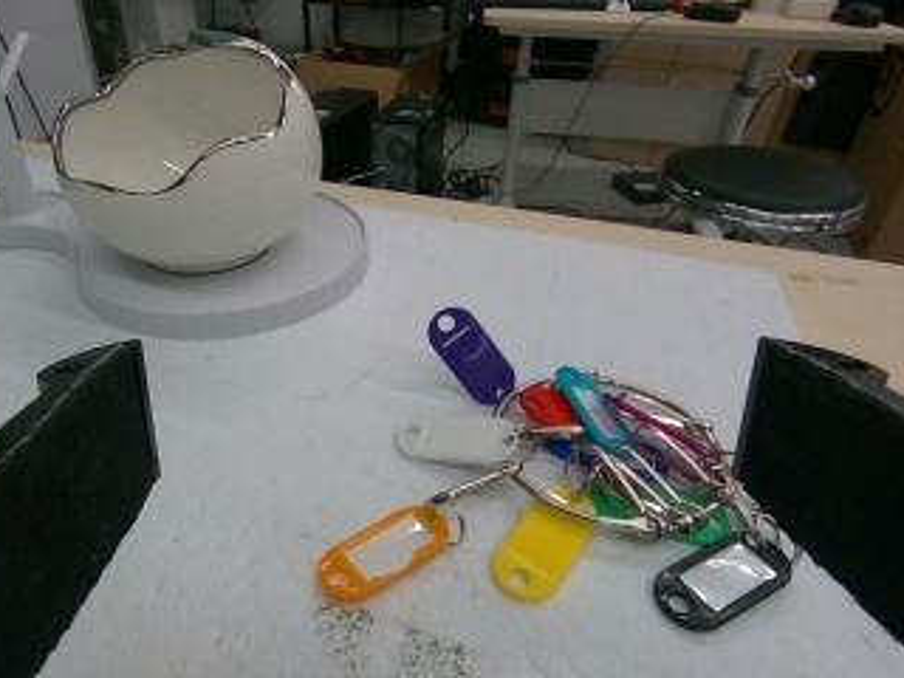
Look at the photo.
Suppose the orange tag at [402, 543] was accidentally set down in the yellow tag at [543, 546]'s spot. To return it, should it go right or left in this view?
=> Left.
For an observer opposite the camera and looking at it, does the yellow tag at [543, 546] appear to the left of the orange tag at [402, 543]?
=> Yes.
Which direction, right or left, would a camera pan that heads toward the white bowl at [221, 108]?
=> Left.
